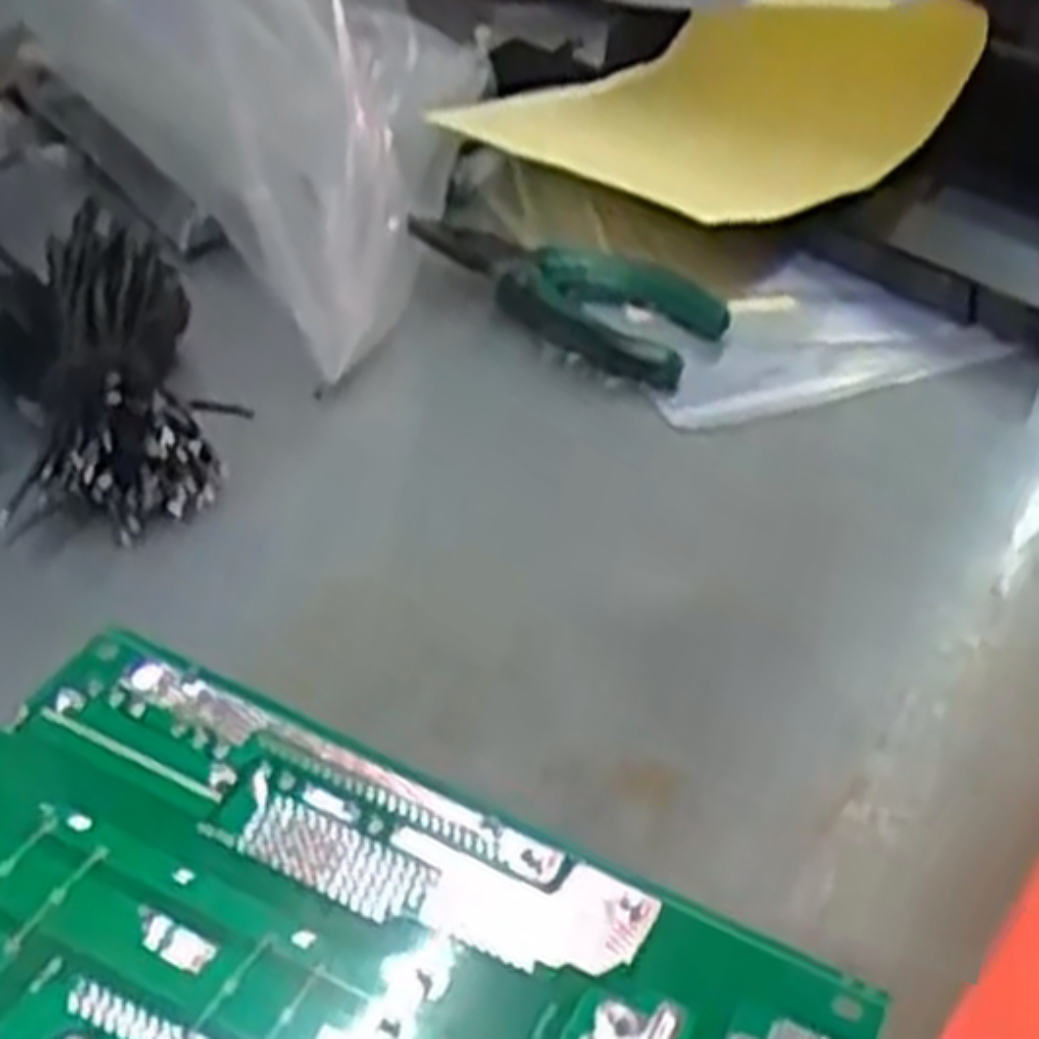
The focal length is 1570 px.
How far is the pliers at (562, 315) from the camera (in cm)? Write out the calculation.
Edges: (407, 226), (727, 331)
Real size parallel to the image plane ≈ 13.5 cm
Apparent size = √((727 − 407)² + (331 − 226)²) = 337 px
Depth = focal length × real size / apparent size = 1570 × 13.5 / 337 = 62.9 cm
